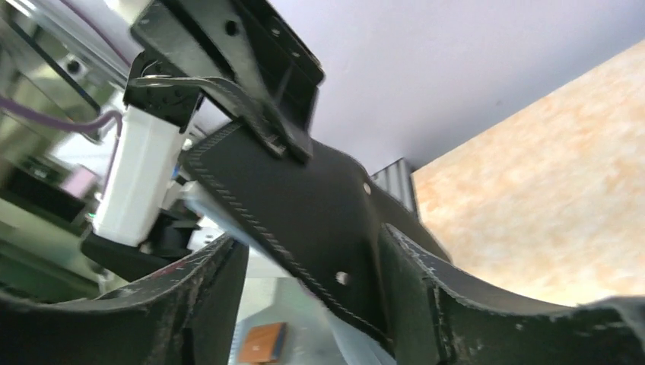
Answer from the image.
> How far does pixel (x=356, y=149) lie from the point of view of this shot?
71.9 centimetres
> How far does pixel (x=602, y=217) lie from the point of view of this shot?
37.5 centimetres
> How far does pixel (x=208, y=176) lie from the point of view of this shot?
11.2 centimetres
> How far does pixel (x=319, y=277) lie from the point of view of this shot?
11.9 centimetres
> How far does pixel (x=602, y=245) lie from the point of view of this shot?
35.9 centimetres
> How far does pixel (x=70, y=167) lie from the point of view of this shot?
328.5 centimetres
